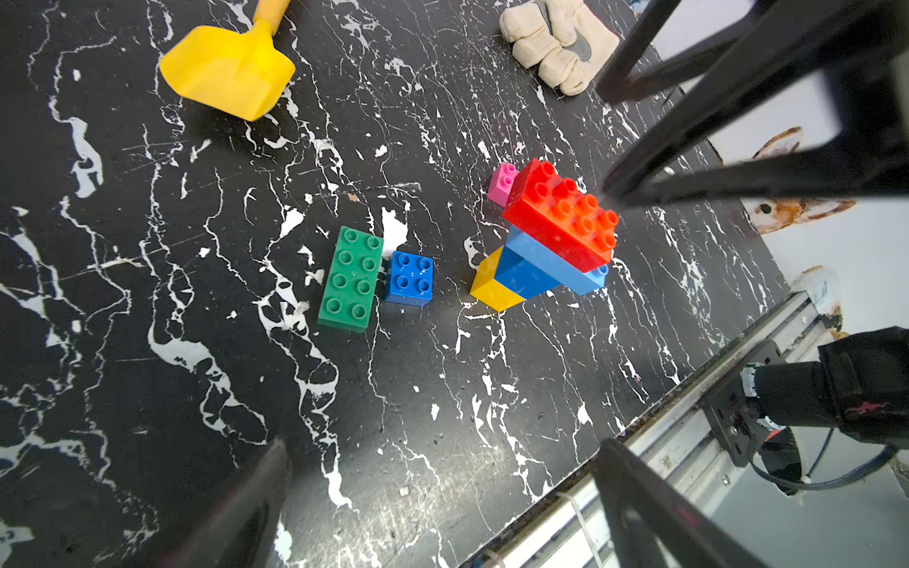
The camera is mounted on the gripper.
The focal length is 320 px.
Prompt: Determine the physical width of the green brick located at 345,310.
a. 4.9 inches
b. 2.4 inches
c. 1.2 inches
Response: c.

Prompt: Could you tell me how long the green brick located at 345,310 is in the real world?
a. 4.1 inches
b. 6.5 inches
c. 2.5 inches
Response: c.

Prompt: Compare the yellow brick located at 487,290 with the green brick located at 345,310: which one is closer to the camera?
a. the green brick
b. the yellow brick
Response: a.

